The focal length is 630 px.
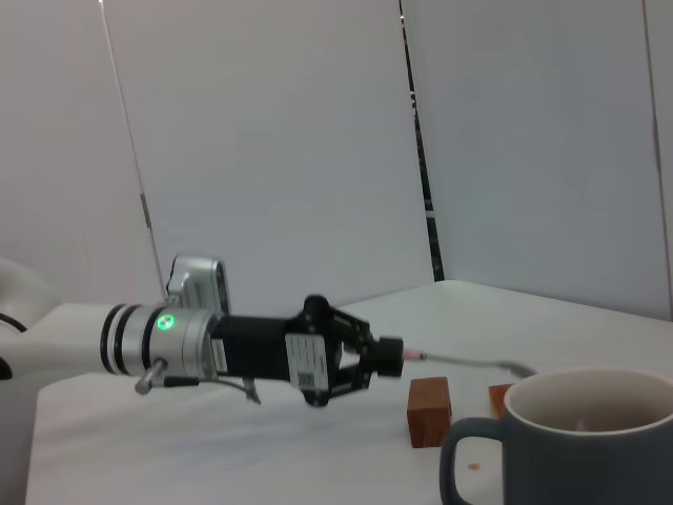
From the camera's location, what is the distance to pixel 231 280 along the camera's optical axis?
34.15 inches

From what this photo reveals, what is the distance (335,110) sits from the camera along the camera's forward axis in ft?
2.93

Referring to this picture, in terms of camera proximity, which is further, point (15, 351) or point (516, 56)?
point (516, 56)

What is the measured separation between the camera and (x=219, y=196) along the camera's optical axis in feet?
2.79

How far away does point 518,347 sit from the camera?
2.096 ft

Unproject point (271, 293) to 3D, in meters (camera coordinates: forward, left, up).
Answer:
(0.889, 0.101, -0.055)

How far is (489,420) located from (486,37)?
0.60m

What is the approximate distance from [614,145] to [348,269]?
1.308ft

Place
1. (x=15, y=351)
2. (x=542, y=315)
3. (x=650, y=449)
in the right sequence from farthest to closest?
1. (x=542, y=315)
2. (x=15, y=351)
3. (x=650, y=449)

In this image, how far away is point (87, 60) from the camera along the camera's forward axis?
0.78m

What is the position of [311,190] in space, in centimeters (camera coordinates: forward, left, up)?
(89.3, 4.5, 8.8)

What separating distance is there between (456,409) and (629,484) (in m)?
0.26

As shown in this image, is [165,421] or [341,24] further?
[341,24]

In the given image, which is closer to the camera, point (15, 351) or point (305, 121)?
point (15, 351)

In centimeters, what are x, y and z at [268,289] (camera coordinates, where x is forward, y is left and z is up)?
(88.6, 10.5, -5.0)

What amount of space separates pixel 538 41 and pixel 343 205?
336 millimetres

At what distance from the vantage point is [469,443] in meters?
0.46

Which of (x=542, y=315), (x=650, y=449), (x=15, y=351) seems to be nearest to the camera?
(x=650, y=449)

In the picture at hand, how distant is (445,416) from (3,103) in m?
0.63

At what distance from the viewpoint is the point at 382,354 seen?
0.49 m

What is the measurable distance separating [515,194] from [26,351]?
1.910 ft

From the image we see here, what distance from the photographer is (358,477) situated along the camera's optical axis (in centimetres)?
43.5

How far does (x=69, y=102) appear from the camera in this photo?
2.553 ft
